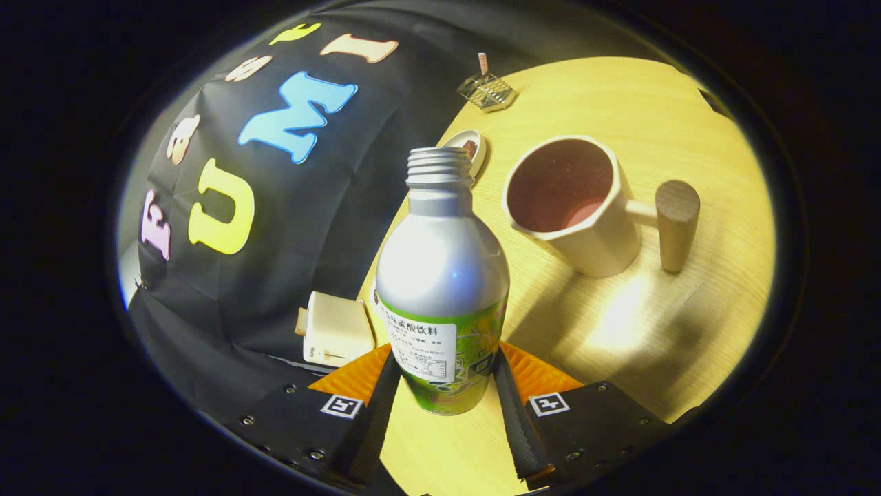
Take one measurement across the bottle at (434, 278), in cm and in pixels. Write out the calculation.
Physical size ~ 5.7 cm
Endpoints: (377, 269), (508, 291)
Size in the image = sqrt((508 - 377)**2 + (291 - 269)**2) = 133 px
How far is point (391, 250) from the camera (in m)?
0.090
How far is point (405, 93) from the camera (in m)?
0.557
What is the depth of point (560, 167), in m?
0.150
